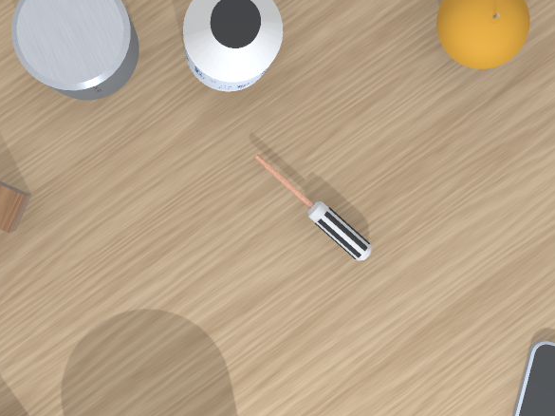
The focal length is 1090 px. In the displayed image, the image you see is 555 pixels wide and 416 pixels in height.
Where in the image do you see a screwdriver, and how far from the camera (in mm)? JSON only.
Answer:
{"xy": [327, 220], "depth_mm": 788}

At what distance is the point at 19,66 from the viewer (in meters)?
0.782

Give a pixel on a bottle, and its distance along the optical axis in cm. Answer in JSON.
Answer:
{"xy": [231, 34], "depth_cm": 64.3}

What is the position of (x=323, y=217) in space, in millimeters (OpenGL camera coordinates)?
(33, -7, -788)

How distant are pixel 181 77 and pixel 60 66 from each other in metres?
0.133

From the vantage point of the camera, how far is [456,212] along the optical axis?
81.0 cm

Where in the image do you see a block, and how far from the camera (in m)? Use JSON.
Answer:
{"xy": [1, 205], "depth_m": 0.757}

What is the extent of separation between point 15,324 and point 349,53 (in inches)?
12.36

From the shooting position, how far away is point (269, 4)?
2.243 feet

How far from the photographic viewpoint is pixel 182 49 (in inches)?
31.12

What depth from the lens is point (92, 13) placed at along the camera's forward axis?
2.219ft

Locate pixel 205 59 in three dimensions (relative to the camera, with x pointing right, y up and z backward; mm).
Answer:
(-45, 93, -679)

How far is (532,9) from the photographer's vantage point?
2.653 feet

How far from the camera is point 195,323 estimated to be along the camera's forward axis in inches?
31.46

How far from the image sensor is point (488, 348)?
816 millimetres

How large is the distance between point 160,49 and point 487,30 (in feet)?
0.766
